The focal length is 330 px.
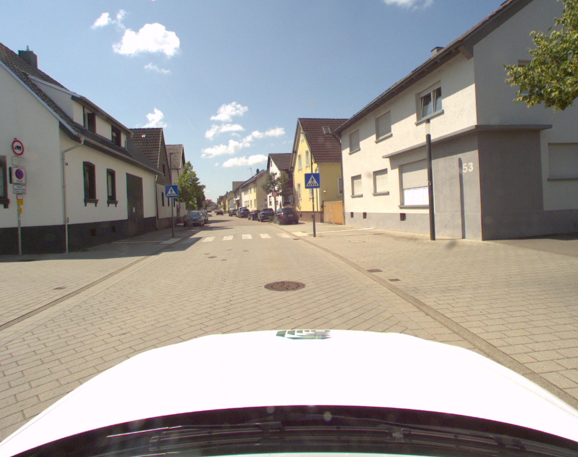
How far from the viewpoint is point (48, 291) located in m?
7.10

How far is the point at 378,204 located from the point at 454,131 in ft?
23.5

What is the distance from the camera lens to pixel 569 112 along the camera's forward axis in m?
11.3

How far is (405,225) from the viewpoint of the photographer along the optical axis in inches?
623

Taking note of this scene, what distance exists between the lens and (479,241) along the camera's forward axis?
10861 mm

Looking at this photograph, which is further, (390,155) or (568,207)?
(390,155)

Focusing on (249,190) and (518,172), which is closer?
(518,172)

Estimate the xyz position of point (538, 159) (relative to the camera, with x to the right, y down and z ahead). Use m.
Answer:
(8.79, -2.39, 11.20)

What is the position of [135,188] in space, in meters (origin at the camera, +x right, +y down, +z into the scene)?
(-10.10, -2.67, 22.14)

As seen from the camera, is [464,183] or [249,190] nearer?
[464,183]

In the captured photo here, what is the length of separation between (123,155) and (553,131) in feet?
63.0

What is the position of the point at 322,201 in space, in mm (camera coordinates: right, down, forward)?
(2919, -2349, 28376)

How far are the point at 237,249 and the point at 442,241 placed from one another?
7.34m

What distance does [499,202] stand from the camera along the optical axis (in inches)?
435

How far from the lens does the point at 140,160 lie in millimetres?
22636

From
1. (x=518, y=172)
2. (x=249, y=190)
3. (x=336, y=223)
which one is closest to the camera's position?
(x=518, y=172)

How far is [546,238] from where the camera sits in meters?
10.7

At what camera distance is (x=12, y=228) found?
12.9 metres

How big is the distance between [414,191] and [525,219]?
15.6 ft

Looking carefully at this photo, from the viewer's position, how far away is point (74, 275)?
8.74 meters

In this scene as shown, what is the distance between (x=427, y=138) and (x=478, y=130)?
1.68 m

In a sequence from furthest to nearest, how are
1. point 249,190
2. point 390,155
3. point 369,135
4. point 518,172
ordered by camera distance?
point 249,190
point 369,135
point 390,155
point 518,172

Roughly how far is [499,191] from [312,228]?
12574 millimetres
